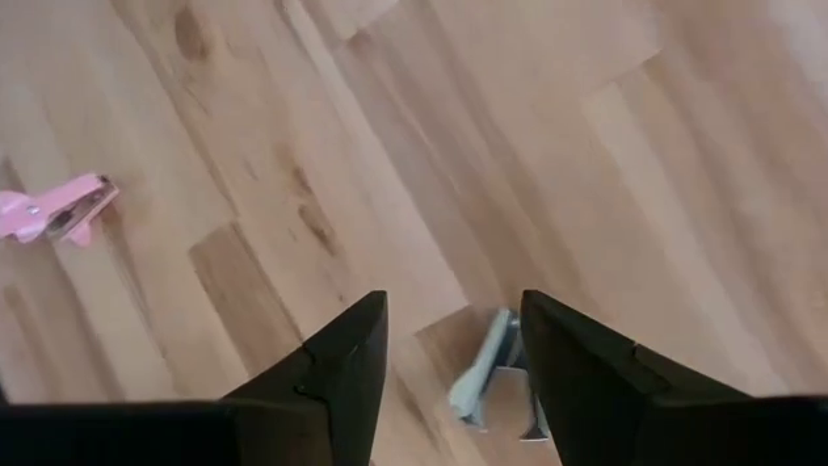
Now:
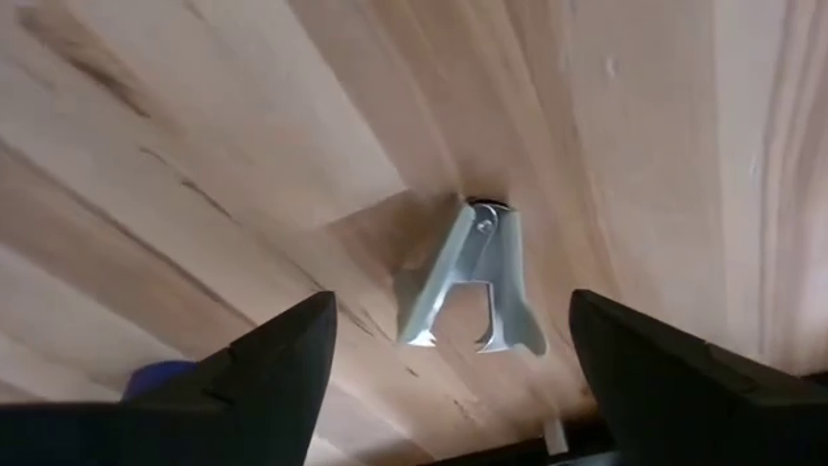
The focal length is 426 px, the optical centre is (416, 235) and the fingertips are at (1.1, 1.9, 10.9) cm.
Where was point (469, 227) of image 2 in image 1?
[505, 322]
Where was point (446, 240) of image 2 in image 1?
[489, 332]
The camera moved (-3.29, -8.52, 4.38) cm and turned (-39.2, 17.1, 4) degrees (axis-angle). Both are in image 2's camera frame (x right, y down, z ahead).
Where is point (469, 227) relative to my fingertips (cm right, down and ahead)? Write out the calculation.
Match in image 1: (505, 322)
Lens distortion: small
Without the rotation = (505, 322) rotated by (39.2, -17.1, -4) degrees = (369, 8)
Parallax in y = 8 - 227 = -219 px
Pixels from centre = 8 - 235 = -227 px
Depth = (focal length * move down - pixels from centre * move ahead) / parallax = (426 * (-8.52) - (-227) * 4.38) / (-219) = (-3629.52 - (-994.26)) / (-219) = -2635.26 / (-219) = 12.0 cm
Right of the camera = (x - centre x) * depth / focal length = (469 - 416) * 12.0 / 426 = 1.5 cm
Down from the camera = (y - centre y) * depth / focal length = (227 - 235) * 12.0 / 426 = -0.2 cm
From the fingertips = (right, down, depth) - fingertips = (1.5, -0.2, 12.0) - (1.1, 1.9, 10.9) = (0.4, -2.1, 1.1) cm
Between the fingers? no
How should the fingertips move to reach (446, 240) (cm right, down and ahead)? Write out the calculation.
Match in image 1: (489, 332)
Lens distortion: small
Without the rotation = (489, 332) rotated by (39.2, -17.1, -4) degrees = (352, 21)
Parallax in y = 21 - 240 = -219 px
Pixels from centre = 21 - 235 = -214 px
Depth = (focal length * move down - pixels from centre * move ahead) / parallax = (426 * (-8.52) - (-214) * 4.38) / (-219) = (-3629.52 - (-937.32)) / (-219) = -2692.2 / (-219) = 12.3 cm
Right of the camera = (x - centre x) * depth / focal length = (446 - 416) * 12.3 / 426 = 0.9 cm
Down from the camera = (y - centre y) * depth / focal length = (240 - 235) * 12.3 / 426 = 0.1 cm
From the fingertips = (right, down, depth) - fingertips = (0.9, 0.1, 12.3) - (1.1, 1.9, 10.9) = (-0.2, -1.8, 1.4) cm
Between the fingers? no
